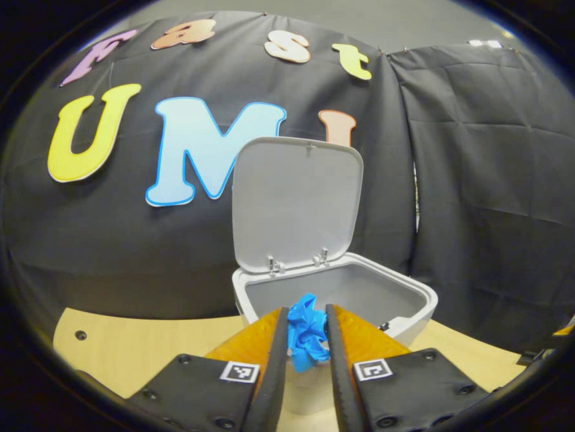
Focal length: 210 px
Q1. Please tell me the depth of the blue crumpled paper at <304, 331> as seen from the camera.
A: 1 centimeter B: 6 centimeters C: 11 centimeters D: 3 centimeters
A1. C

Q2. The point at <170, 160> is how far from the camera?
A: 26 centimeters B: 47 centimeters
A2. B

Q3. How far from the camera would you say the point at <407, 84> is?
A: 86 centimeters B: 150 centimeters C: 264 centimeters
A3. A

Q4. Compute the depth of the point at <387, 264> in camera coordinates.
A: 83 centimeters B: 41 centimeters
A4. A

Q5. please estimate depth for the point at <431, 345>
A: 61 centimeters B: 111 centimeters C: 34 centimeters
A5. C

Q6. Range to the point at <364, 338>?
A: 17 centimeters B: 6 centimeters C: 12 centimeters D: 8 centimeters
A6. D

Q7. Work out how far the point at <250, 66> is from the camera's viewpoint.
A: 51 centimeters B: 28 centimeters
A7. A

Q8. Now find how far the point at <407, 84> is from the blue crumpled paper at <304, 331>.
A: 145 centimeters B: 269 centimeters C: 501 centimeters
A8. A

